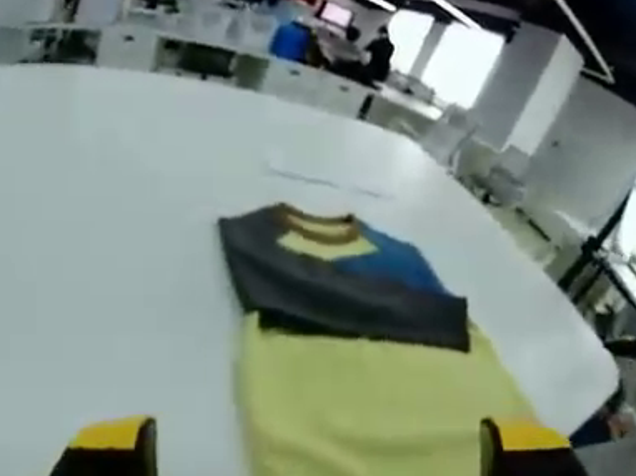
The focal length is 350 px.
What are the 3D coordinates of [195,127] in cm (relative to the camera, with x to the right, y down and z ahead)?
(-24.8, -23.1, 67.0)

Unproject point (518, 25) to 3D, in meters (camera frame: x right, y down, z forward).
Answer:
(2.885, -3.188, 3.856)

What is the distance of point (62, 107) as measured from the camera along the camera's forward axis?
55.5 cm

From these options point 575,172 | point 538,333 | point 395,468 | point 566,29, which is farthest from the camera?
point 575,172

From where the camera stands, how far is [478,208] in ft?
3.261

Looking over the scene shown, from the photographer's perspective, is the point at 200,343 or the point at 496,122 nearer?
the point at 200,343

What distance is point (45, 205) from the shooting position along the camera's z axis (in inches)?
13.06

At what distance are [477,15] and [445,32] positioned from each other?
0.982m

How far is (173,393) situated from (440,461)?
24.2cm

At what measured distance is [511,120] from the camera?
3754 millimetres

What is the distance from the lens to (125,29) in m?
1.731

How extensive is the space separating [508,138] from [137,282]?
4529mm

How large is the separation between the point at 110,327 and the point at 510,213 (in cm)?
523.8

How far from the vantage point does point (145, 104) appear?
2.280ft

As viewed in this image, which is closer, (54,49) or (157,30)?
(157,30)

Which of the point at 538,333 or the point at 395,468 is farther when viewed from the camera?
the point at 538,333

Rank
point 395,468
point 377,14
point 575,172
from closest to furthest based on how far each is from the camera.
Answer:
1. point 395,468
2. point 575,172
3. point 377,14

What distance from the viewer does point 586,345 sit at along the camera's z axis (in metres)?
0.585

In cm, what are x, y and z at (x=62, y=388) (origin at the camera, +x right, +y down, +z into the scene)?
(-19.0, 10.6, 19.3)

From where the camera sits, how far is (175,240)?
379 mm

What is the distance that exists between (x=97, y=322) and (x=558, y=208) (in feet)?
17.466

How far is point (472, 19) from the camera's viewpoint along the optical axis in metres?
4.958

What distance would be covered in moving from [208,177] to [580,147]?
5.232 metres
